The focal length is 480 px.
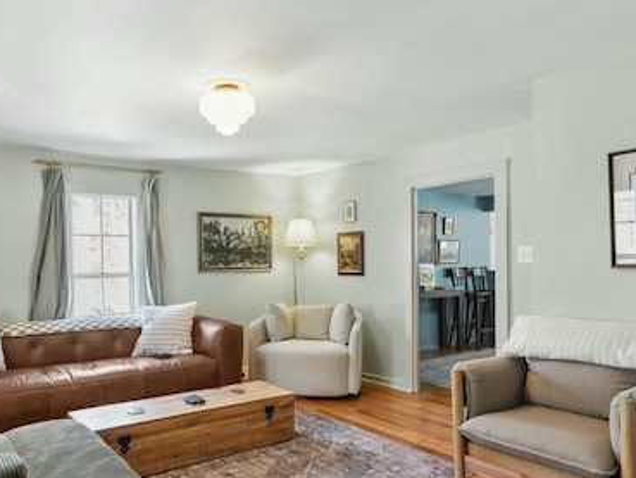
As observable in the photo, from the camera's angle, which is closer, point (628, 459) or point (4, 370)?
point (628, 459)

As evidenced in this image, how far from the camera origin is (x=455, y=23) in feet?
7.45

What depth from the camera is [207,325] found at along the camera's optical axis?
13.5ft

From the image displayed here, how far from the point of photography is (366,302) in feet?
16.7

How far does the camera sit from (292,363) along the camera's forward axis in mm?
4400

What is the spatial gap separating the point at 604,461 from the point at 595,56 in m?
1.96

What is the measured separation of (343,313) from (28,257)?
2943mm

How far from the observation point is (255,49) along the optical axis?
236cm

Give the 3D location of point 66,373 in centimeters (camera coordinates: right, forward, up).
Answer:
(-186, 327, -99)

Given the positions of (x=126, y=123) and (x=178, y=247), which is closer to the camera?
(x=126, y=123)

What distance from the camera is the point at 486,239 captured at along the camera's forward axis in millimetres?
7984

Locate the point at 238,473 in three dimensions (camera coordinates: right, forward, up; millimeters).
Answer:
(-470, 2706, -1377)

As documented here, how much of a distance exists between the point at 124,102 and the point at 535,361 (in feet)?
9.29

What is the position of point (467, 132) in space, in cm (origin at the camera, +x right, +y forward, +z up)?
(118, 419, 85)

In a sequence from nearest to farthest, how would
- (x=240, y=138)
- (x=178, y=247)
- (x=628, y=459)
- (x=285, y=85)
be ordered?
(x=628, y=459)
(x=285, y=85)
(x=240, y=138)
(x=178, y=247)

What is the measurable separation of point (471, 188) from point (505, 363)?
4.85m

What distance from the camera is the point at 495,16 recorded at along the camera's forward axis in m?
2.24

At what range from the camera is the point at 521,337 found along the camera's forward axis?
279cm

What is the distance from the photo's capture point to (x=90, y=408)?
3.09 m

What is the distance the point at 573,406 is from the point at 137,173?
404 cm

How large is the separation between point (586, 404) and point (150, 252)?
12.2 ft

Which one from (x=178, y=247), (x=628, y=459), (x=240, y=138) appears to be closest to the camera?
(x=628, y=459)
